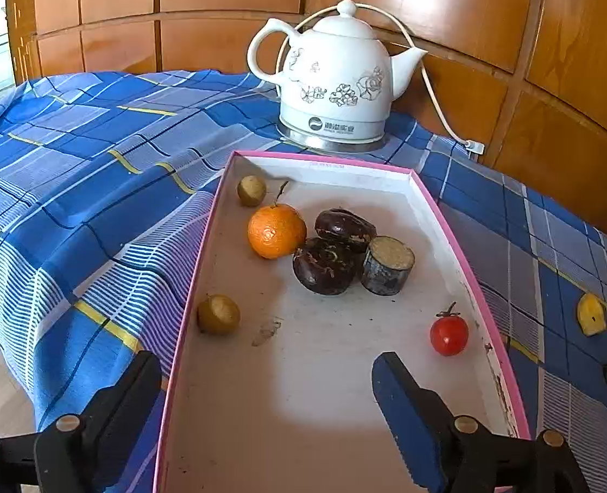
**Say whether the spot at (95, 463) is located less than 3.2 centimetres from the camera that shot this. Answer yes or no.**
No

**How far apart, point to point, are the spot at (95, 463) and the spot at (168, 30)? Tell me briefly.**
Best guess: 84.6 centimetres.

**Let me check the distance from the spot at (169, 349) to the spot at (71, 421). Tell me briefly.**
Close to 11.5 centimetres.

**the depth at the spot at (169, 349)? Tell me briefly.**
Estimated at 17.3 centimetres.

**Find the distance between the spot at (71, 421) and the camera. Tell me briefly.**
Looks like 6.0 centimetres.

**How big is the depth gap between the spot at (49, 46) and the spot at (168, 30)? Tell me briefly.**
17.2 centimetres, approximately.

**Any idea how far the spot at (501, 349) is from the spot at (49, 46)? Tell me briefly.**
Around 145.8 centimetres.

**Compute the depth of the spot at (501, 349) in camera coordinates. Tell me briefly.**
I'd say 17.5 centimetres.

